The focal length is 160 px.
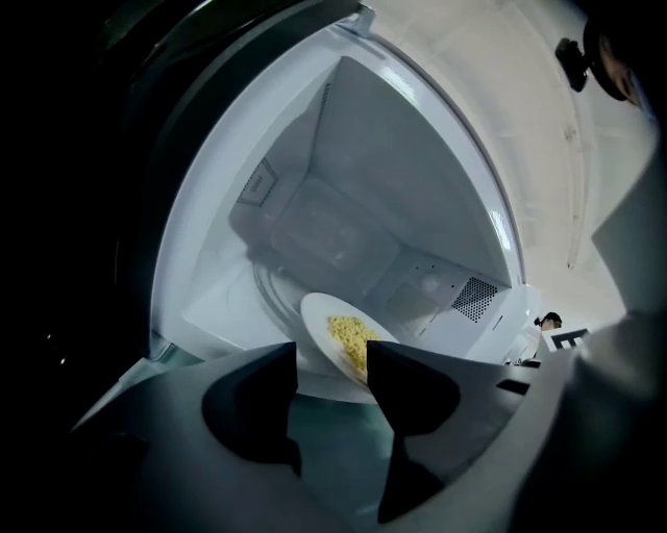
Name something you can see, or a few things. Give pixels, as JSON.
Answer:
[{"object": "white plate", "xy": [318, 320]}]

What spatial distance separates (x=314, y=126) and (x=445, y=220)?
0.558 ft

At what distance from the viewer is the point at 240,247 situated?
0.583 ft

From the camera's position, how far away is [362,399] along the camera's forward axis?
5.12 inches

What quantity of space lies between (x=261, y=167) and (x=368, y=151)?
112 mm

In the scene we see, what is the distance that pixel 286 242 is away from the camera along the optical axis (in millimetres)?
332

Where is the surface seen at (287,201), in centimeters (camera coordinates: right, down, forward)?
(-8.8, -12.8, 28.8)

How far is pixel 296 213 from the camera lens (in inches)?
12.50

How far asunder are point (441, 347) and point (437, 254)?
167mm

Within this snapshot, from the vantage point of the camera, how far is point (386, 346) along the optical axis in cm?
7.8

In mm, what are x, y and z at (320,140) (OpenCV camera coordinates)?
(-13, -144, 150)

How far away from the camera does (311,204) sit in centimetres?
31.7

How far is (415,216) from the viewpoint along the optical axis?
0.673ft

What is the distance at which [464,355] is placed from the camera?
0.154 m

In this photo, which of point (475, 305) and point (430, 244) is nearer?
point (475, 305)

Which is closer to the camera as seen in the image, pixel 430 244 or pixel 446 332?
pixel 446 332

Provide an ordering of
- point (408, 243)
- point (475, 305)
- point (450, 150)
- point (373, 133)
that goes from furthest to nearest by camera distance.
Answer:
point (408, 243) → point (475, 305) → point (373, 133) → point (450, 150)

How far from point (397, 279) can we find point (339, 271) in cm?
13.7
